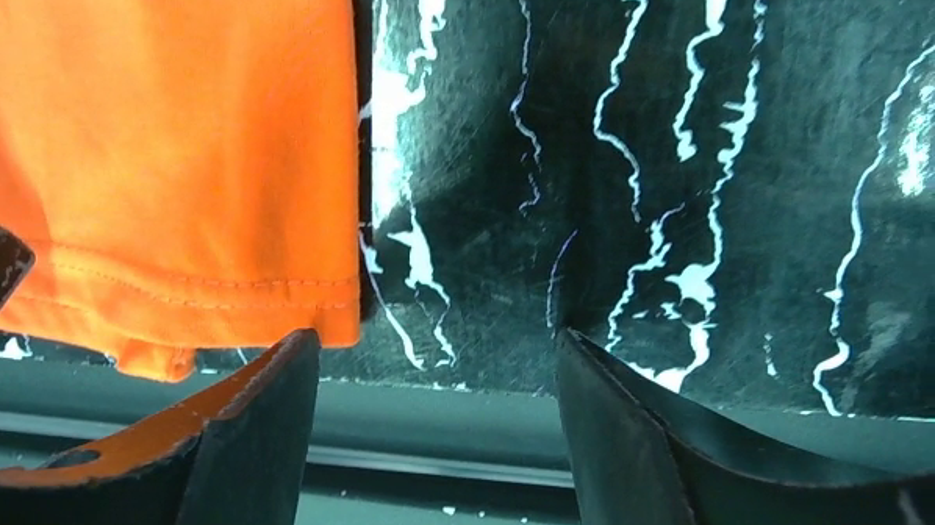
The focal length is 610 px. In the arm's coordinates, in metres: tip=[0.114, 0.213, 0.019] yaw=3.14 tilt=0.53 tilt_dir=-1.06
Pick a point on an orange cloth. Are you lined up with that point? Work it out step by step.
Orange cloth: at (144, 46)
Going straight down, the gripper lands at: (446, 325)
Gap right in the image ≈ -0.067 m
Gap up in the image ≈ 0.069 m
Image right, in the arm's axes = (cos(yaw), sin(yaw)) = (cos(3.14), sin(3.14)) = (-1.000, 0.002)
Image up, in the arm's axes = (-sin(yaw), cos(yaw)) = (-0.002, -1.000)
Move = gap right × image right + gap up × image up = -0.067 × (-1.000, 0.002) + 0.069 × (-0.002, -1.000) = (0.067, -0.069) m
New position = tip + move = (0.114, 0.213) + (0.067, -0.069) = (0.181, 0.144) m
Distance to move = √(0.067² + (-0.069)²) = 0.096 m
Lined up (within 0.02 m)? 0.096 ≥ 0.02, so no
